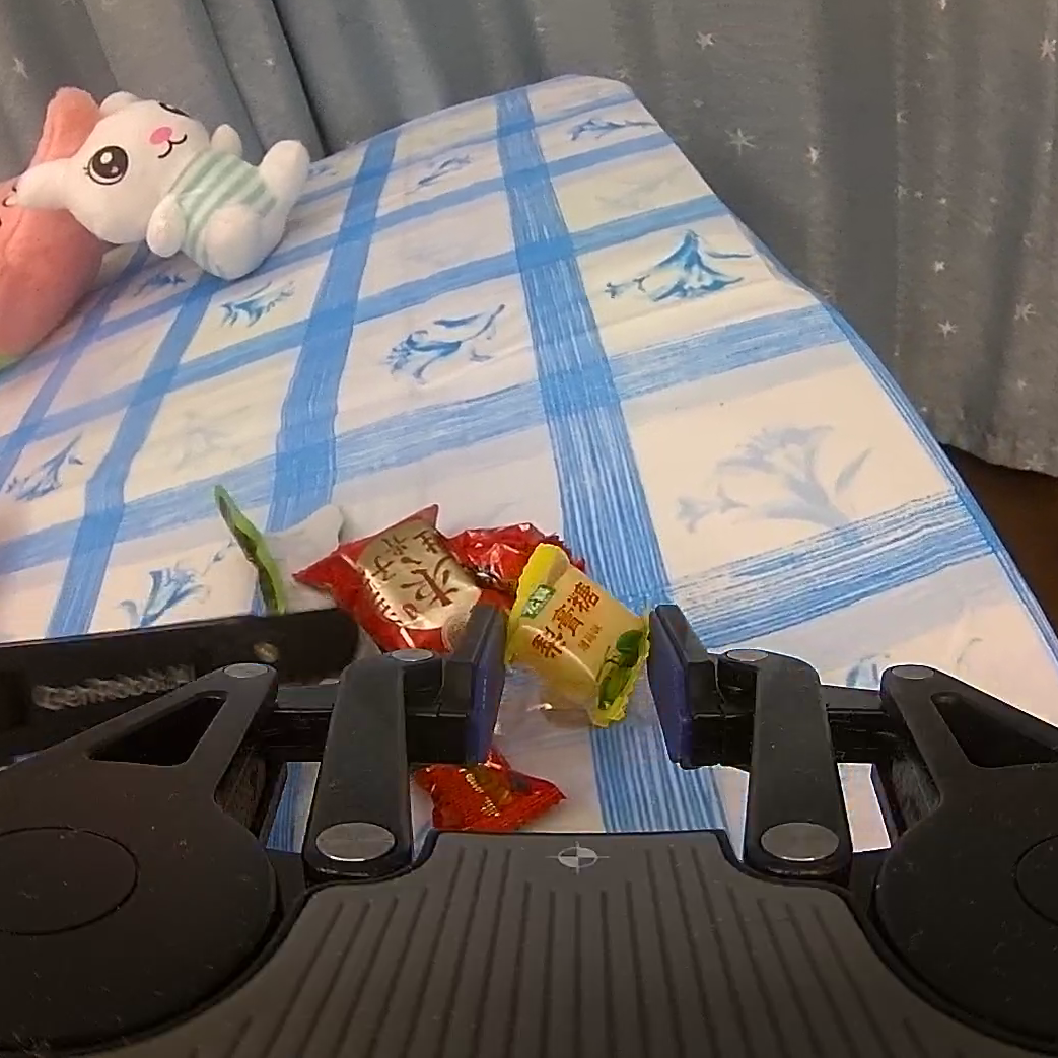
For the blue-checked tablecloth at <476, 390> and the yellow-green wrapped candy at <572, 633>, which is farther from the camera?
blue-checked tablecloth
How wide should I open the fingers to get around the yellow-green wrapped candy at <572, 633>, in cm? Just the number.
3.1
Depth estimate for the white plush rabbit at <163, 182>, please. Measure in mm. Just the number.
415
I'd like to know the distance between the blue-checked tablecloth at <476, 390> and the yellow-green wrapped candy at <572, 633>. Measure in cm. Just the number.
18.2
